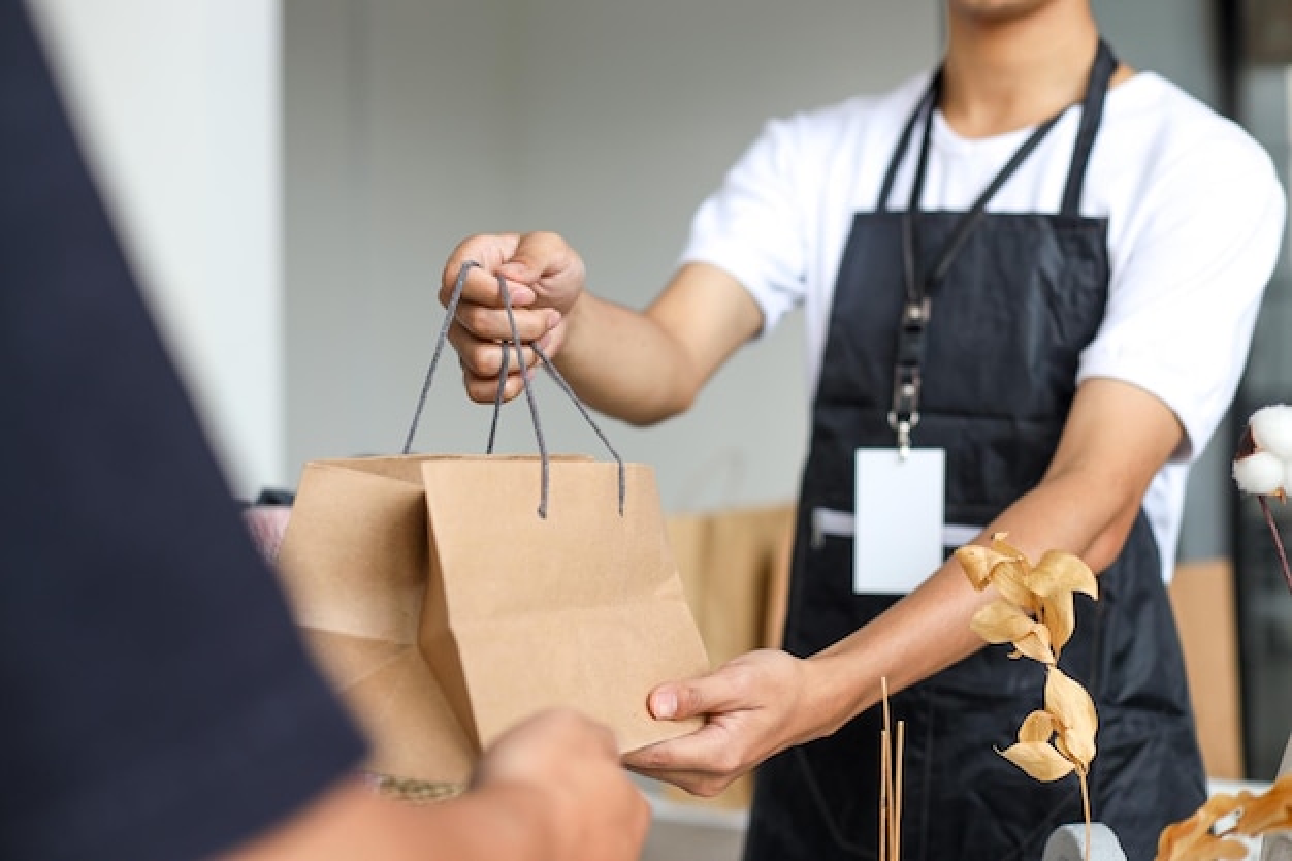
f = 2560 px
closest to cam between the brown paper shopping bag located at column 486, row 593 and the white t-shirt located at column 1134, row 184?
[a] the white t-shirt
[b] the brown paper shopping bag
b
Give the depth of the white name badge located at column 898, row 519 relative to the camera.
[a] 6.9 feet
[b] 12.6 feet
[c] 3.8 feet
a
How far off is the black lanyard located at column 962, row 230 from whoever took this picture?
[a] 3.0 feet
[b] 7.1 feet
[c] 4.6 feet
b
